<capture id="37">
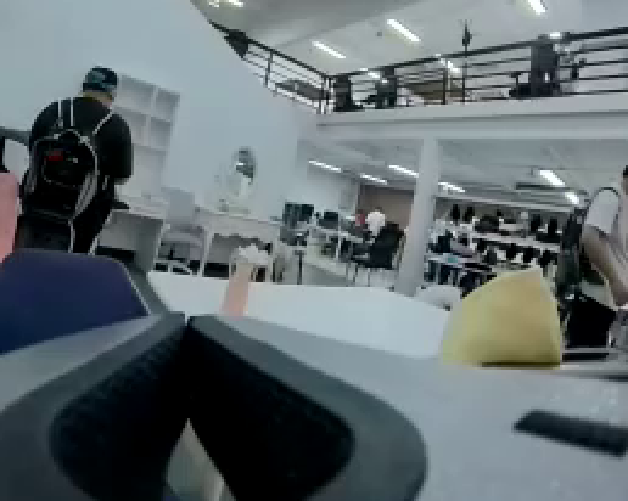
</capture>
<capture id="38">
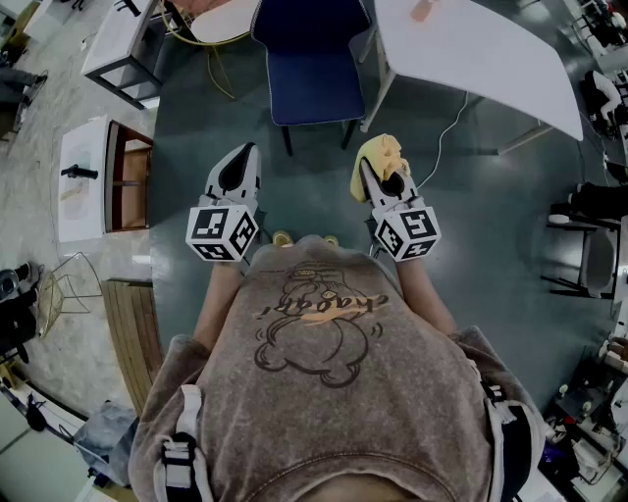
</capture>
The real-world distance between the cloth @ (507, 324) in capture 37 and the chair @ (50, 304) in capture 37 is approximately 74 centimeters.
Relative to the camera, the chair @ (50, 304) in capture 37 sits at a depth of 62 centimeters.
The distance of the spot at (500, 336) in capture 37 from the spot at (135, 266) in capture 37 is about 391 centimeters.
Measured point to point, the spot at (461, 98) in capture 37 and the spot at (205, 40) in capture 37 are 417 centimeters apart.
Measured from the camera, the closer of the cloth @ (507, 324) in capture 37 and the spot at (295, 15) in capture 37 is the cloth @ (507, 324) in capture 37.
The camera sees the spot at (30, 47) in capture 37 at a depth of 226 centimeters.
